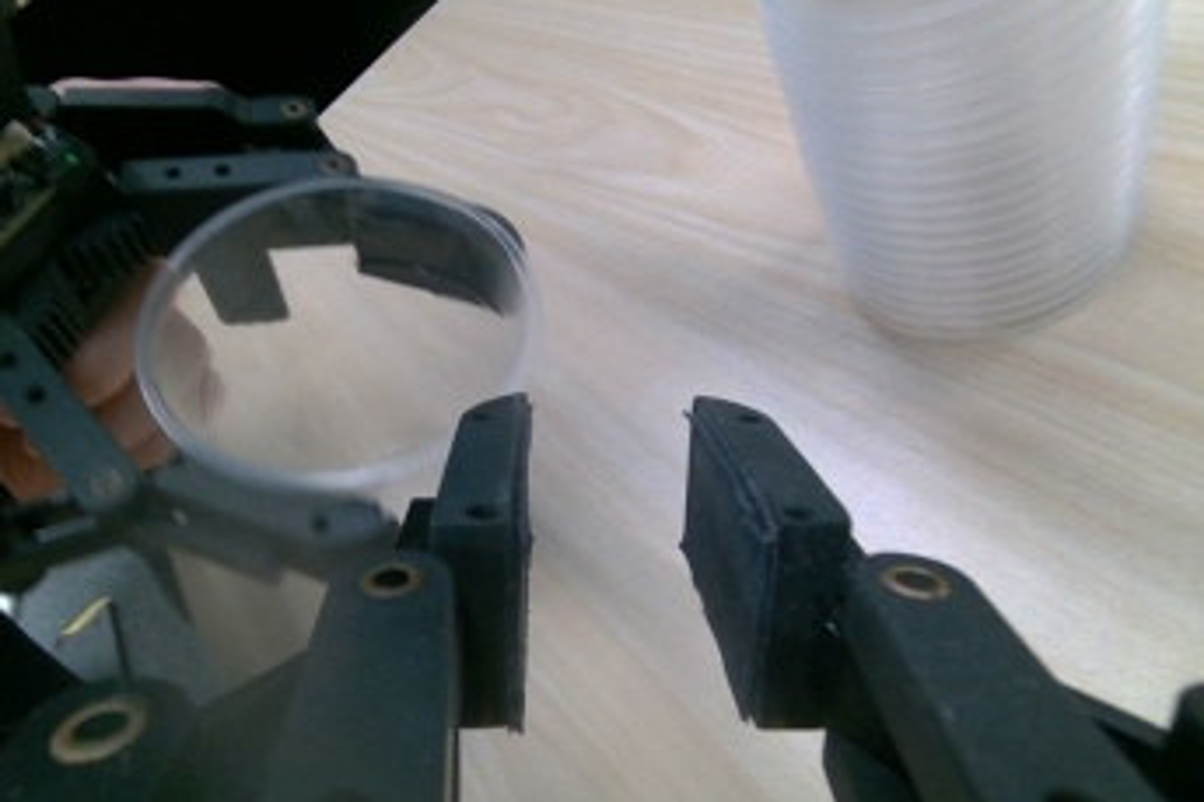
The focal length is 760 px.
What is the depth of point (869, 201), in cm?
17.0
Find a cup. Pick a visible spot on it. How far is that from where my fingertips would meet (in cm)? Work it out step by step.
Where the fingertips would meet: at (604, 457), depth ≈ 11.2 cm
Cup: at (971, 96), depth ≈ 13.8 cm
Ahead = object depth - fingertip depth = 13.8 - 11.2 = 2.6 cm
Right of the fingertips ≈ 6.9 cm
Down from the fingertips ≈ -6.4 cm
Distance = √(ahead² + right² + down²) = √(2.6² + 6.9² + (-6.4)²) = 9.8 cm
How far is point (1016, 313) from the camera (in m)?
0.181
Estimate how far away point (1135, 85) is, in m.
0.148
